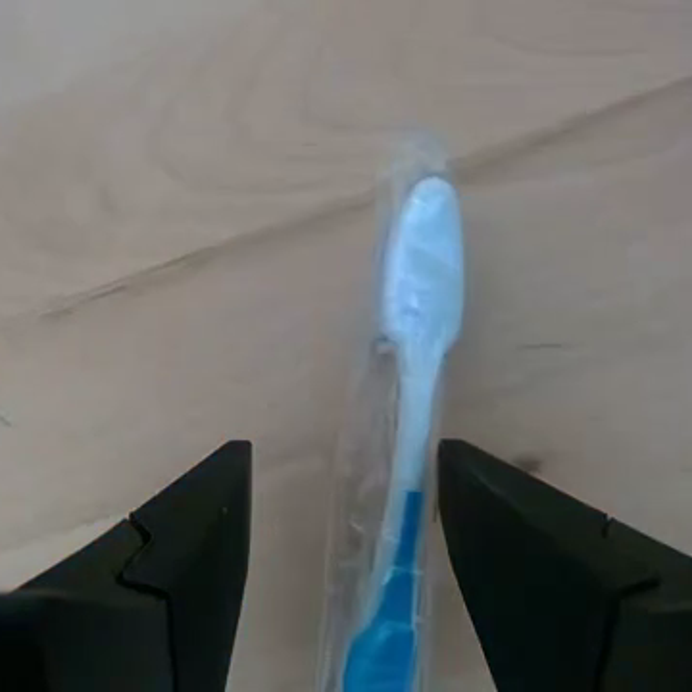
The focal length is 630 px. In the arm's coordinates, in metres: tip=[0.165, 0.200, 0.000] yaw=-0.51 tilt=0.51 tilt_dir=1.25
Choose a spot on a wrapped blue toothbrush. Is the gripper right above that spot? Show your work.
Wrapped blue toothbrush: at (410, 385)
Going straight down, the gripper lands at: (341, 460)
Offset right in the picture ~ 0.012 m
Offset up in the picture ~ 0.013 m
Picture right, in the arm's axes = (cos(yaw), sin(yaw)) = (cos(-0.51), sin(-0.51)) = (0.873, -0.488)
Picture up, in the arm's axes = (-sin(yaw), cos(yaw)) = (0.488, 0.873)
Move = offset right * picture right + offset up * picture up = 0.012 * (0.873, -0.488) + 0.013 * (0.488, 0.873) = (0.017, 0.005) m
Target = tip + move = (0.165, 0.200) + (0.017, 0.005) = (0.182, 0.205) m
Length of the move = sqrt(0.017**2 + 0.005**2) = 0.018 m
Lined up (within 0.02 m)? 0.018 < 0.02, so yes
